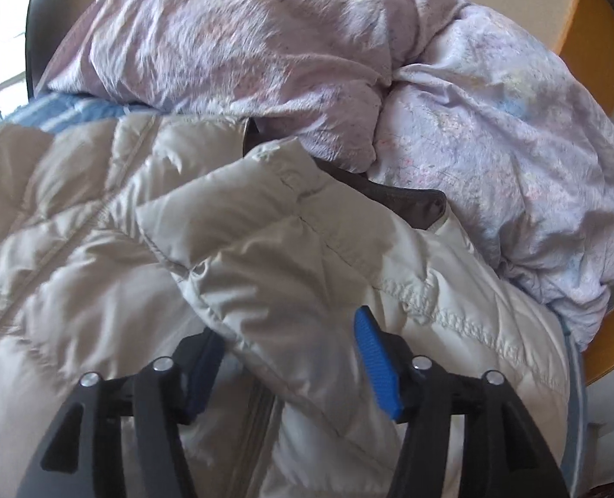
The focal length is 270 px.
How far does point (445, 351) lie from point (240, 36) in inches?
12.22

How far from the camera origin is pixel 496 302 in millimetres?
156

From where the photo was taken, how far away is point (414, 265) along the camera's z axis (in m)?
0.16

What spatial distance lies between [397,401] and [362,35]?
1.029ft

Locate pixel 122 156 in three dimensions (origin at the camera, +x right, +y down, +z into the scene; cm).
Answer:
(-15.2, -7.8, 17.1)

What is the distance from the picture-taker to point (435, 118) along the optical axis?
0.756 feet

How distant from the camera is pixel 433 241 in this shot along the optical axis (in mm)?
187

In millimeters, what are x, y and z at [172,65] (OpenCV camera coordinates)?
(-143, -201, 210)

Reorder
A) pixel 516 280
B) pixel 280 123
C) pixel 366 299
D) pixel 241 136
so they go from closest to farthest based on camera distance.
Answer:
pixel 366 299 → pixel 241 136 → pixel 280 123 → pixel 516 280

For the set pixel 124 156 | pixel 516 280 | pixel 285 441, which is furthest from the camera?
pixel 516 280

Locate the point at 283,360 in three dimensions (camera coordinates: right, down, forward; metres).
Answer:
(-0.009, 0.047, 0.104)

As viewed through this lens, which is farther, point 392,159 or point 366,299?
point 392,159

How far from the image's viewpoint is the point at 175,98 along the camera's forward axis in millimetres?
240

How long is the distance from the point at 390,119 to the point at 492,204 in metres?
0.14

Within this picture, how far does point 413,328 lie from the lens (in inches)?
5.48

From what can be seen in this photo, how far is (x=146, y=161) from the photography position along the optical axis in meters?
0.17

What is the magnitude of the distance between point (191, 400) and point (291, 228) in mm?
97

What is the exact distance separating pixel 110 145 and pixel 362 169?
0.24 m

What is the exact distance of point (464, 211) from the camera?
0.788ft

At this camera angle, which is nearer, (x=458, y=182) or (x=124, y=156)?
(x=124, y=156)

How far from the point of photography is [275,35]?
0.19 meters

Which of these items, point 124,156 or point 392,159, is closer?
point 124,156

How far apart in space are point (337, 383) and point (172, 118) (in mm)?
255
